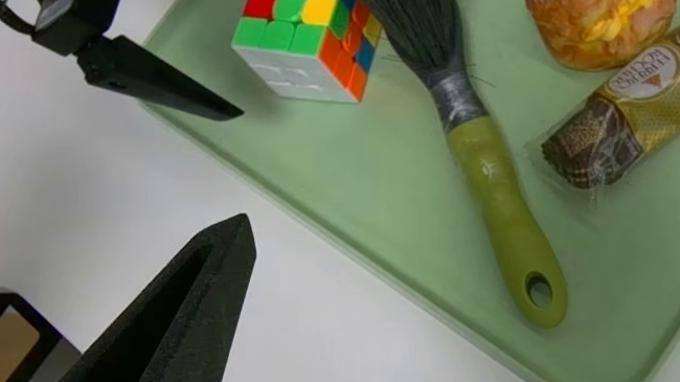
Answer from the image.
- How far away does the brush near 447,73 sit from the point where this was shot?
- 362 millimetres
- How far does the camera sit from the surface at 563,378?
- 311 millimetres
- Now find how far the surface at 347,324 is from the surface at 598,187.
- 151 millimetres
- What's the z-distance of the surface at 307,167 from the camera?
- 412 millimetres
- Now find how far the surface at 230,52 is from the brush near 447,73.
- 165 millimetres
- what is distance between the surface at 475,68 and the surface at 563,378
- 182 millimetres
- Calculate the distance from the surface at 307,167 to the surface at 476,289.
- 129 millimetres
